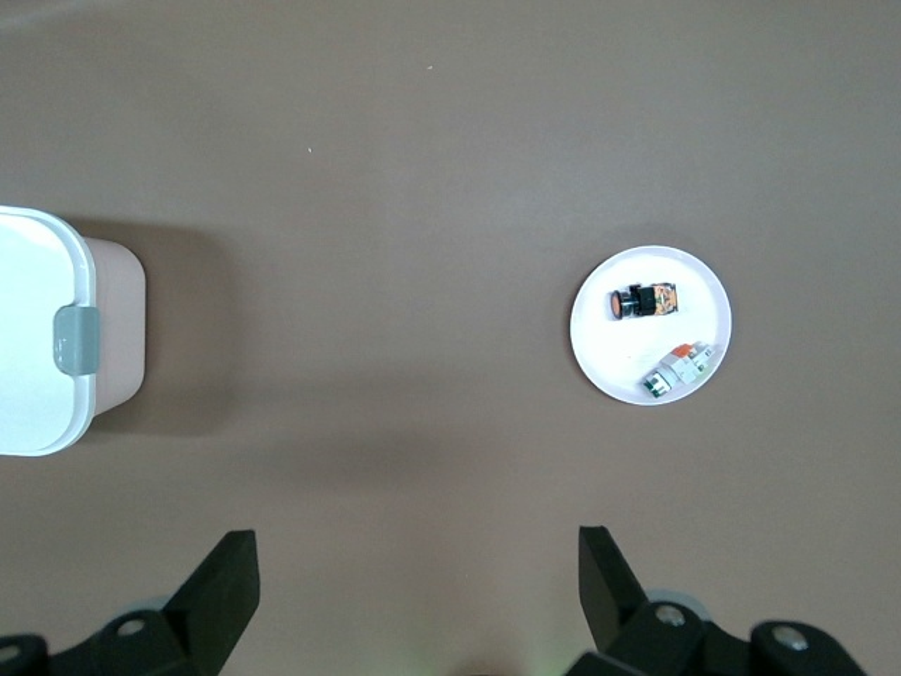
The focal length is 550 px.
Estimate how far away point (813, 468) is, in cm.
65.9
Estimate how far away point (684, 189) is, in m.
0.627
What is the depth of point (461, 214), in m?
0.637
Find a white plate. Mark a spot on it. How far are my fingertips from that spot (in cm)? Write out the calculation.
Where the fingertips would meet: at (417, 538), depth ≈ 16.4 cm
White plate: at (617, 351), depth ≈ 64.4 cm
Forward = object depth − fingertip depth = 64.4 − 16.4 = 48.0 cm
Right of the fingertips ≈ 20.4 cm
Down from the fingertips ≈ -4.6 cm
Distance = √(forward² + right² + down²) = √(48.0² + 20.4² + (-4.6)²) = 52.4 cm
